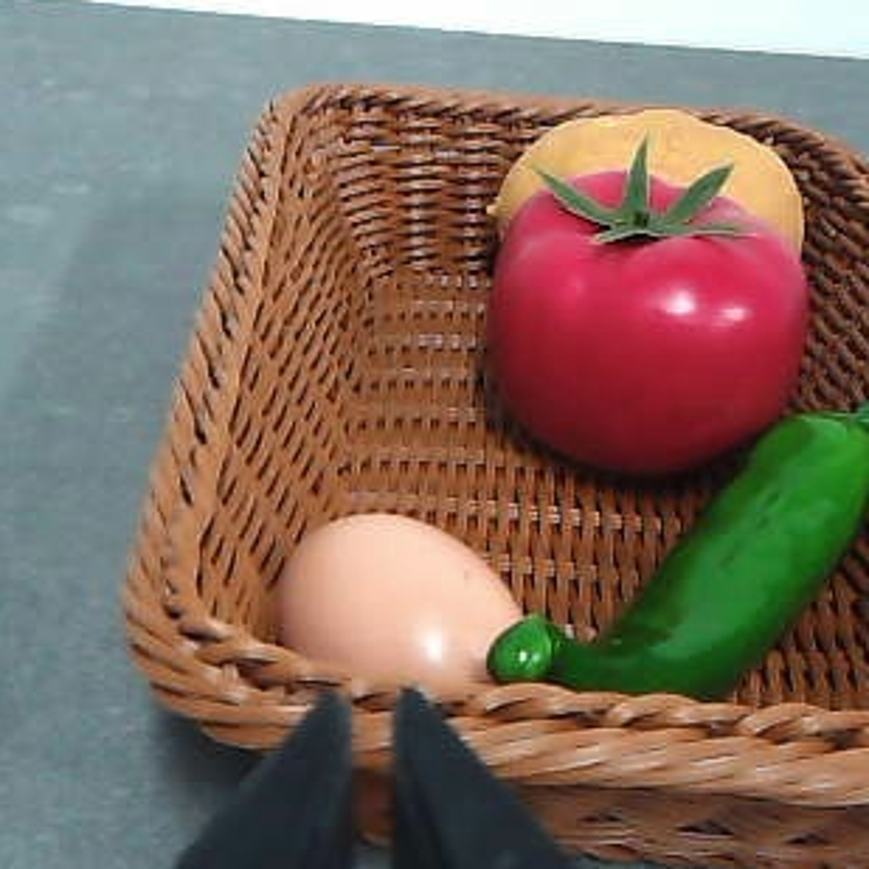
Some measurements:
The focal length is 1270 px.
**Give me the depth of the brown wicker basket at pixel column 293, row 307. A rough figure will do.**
around 34 centimetres

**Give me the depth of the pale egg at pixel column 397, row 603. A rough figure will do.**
around 24 centimetres

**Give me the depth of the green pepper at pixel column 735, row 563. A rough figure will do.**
around 28 centimetres

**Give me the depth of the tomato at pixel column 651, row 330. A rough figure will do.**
around 30 centimetres

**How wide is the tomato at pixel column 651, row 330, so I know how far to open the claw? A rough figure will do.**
around 8 centimetres

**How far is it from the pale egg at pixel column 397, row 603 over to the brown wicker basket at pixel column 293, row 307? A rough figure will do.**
around 12 centimetres

